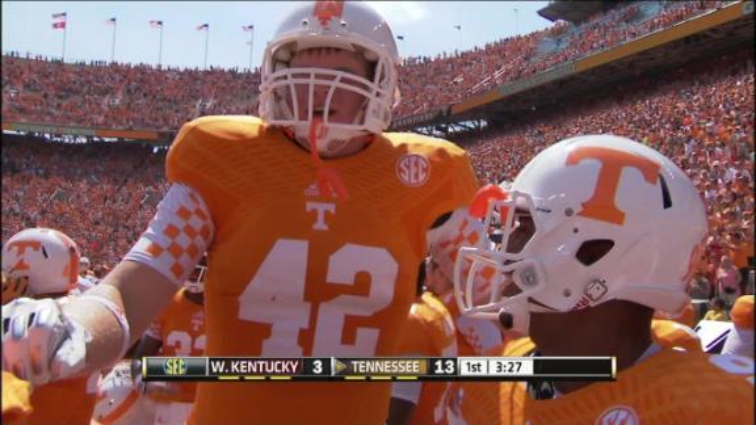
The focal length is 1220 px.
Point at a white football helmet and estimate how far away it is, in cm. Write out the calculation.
Location: (588, 232)
Endpoints: (454, 277), (698, 196)
Span in pixels = sqrt((698 - 454)^2 + (277 - 196)^2) = 257 px
True span: about 32.0 cm
Depth = focal length * true span / span in pixels = 1220 * 32.0 / 257 = 151.9 cm
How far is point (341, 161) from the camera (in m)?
1.644
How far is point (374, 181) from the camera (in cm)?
164.6
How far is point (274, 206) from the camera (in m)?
1.577
